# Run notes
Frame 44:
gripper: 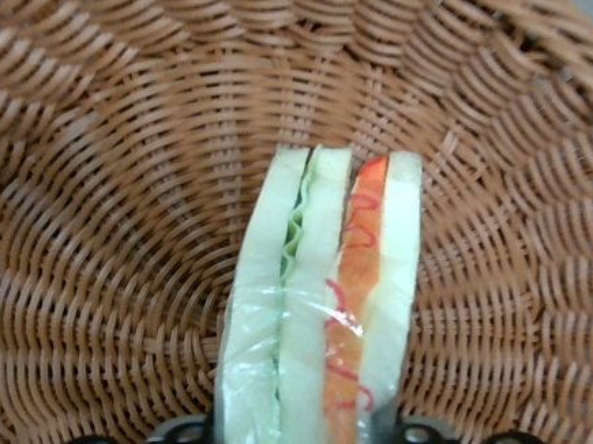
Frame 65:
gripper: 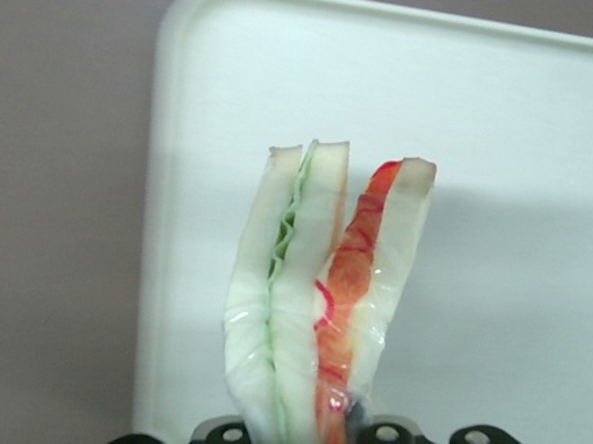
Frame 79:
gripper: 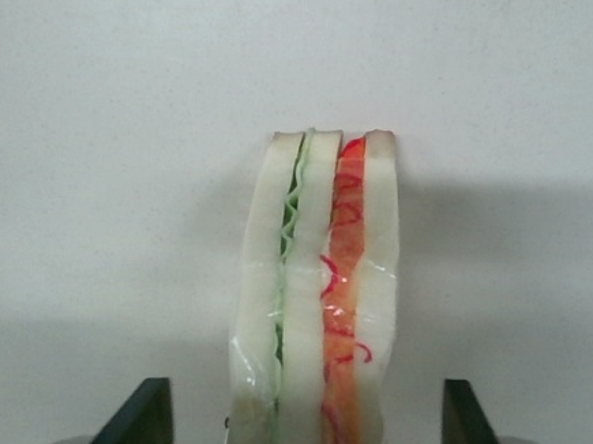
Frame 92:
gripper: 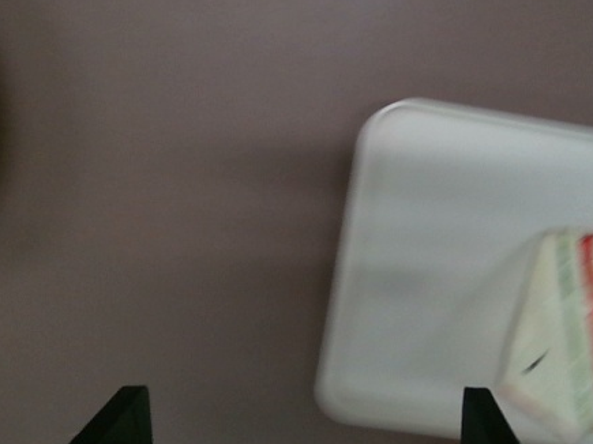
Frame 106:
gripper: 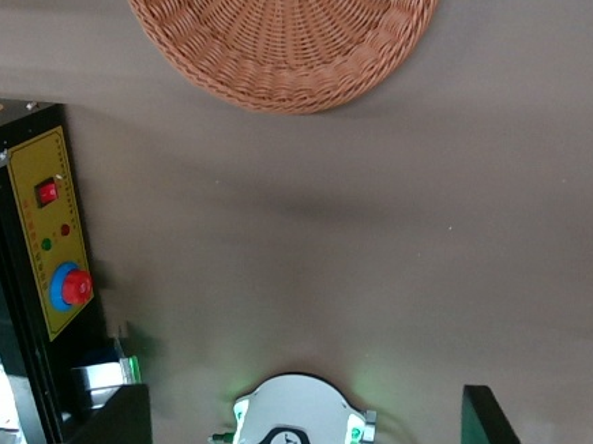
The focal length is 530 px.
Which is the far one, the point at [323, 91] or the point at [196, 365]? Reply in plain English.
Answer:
That would be the point at [196, 365].
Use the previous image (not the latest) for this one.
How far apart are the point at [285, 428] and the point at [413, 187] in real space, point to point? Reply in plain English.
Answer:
Around 23.6 cm.
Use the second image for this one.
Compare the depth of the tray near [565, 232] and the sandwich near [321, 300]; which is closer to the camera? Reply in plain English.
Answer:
The sandwich is closest.
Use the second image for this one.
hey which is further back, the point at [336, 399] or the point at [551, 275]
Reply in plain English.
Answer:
Looks like the point at [551, 275].
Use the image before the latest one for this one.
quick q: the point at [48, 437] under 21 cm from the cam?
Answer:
No.
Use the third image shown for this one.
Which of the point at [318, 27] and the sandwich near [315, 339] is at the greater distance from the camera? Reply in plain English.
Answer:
The point at [318, 27] is the more distant one.
